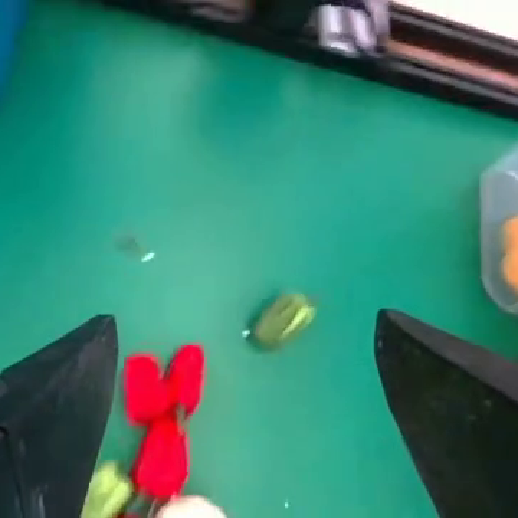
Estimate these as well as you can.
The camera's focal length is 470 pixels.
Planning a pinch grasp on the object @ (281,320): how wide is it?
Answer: Maybe 0.9 in.
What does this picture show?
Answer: A green surface seen between two dark gripper fingers, with a small green object near the middle, bright red objects at the lower left and a clear container holding orange items at the right edge.
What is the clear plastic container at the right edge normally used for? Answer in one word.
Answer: Storage
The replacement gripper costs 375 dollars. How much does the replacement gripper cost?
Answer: The replacement gripper costs 375 dollars.
